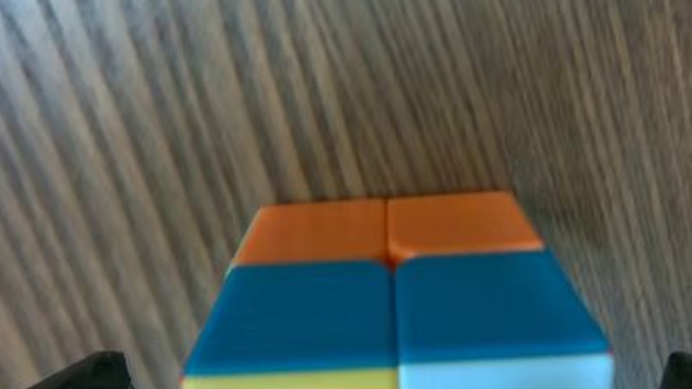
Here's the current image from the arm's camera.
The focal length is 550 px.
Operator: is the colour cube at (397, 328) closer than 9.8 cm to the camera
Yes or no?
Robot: yes
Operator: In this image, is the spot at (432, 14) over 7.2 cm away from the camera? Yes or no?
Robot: yes
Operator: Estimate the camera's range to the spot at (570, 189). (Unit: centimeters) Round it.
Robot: Approximately 10 cm.
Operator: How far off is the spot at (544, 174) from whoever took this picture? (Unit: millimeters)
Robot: 103 mm from the camera.
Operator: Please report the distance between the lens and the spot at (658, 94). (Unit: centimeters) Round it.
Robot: Close to 10 cm.
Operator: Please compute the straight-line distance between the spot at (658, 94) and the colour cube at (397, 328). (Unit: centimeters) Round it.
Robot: Roughly 7 cm.
